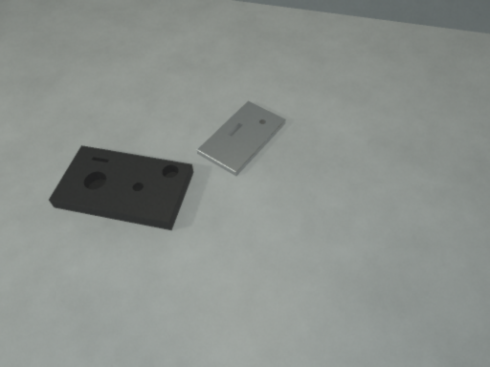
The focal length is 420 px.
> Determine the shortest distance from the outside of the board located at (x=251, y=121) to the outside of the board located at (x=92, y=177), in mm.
26 mm
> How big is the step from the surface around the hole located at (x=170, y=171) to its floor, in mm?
14 mm
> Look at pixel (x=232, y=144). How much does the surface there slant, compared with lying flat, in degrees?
0 degrees
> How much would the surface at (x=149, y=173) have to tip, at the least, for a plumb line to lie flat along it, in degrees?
90 degrees
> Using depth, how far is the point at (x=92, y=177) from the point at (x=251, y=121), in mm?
215 mm
